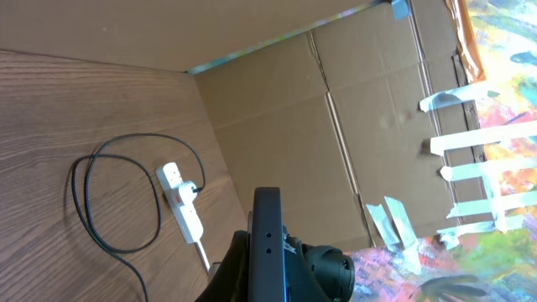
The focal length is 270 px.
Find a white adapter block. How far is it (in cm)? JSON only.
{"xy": [178, 189], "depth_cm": 64.4}
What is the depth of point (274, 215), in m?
0.072
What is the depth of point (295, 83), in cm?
93.2
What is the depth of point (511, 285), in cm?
95.7
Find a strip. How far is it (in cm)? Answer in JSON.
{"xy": [474, 91], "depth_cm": 84.8}
